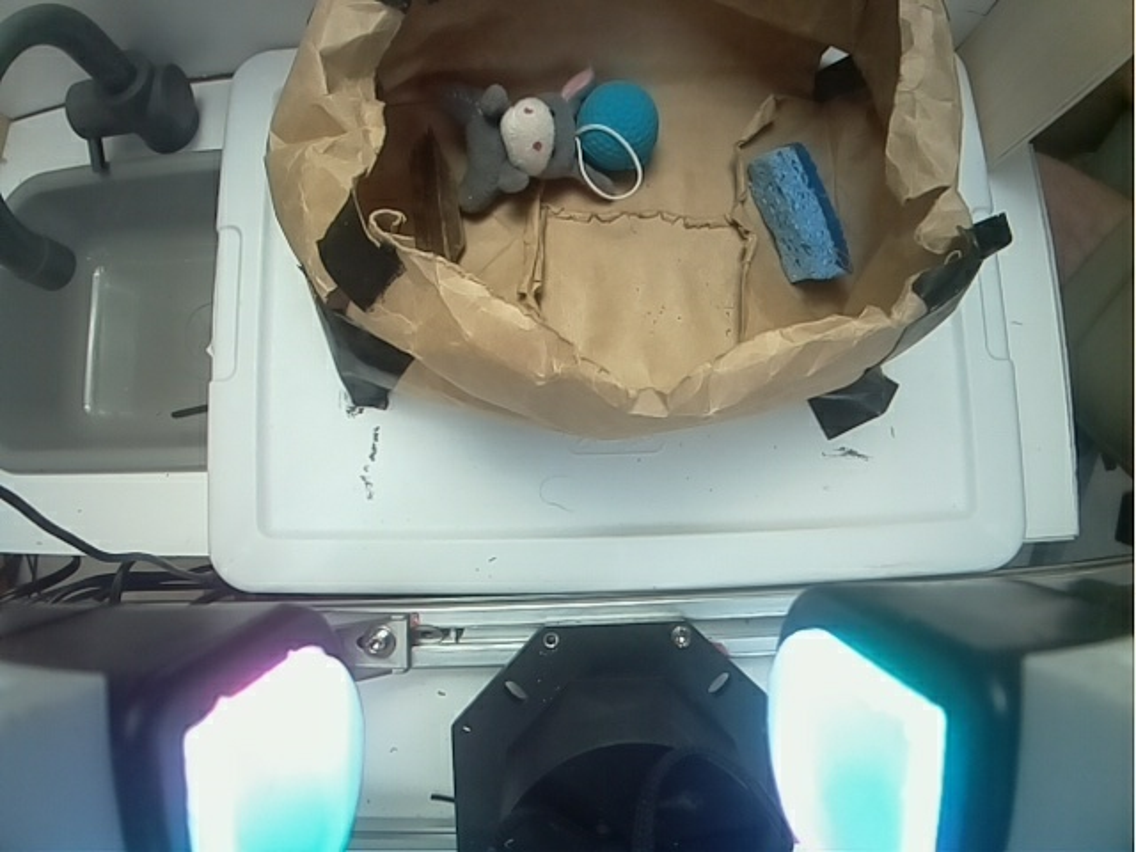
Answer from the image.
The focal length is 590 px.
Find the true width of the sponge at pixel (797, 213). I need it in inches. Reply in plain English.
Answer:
The estimated width of the sponge at pixel (797, 213) is 1.2 inches.
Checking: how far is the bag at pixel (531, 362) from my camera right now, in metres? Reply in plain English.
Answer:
Relative to the camera, the bag at pixel (531, 362) sits at a depth of 0.168 metres.
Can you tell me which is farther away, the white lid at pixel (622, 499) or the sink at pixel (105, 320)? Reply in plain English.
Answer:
When the white lid at pixel (622, 499) and the sink at pixel (105, 320) are compared by camera distance, the farther is the sink.
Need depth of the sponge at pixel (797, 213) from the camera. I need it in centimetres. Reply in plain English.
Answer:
In camera coordinates, the sponge at pixel (797, 213) has a depth of 27.2 centimetres.
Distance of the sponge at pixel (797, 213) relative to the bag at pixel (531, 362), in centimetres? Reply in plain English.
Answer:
The straight-line distance between the bag at pixel (531, 362) and the sponge at pixel (797, 213) is 18.3 centimetres.
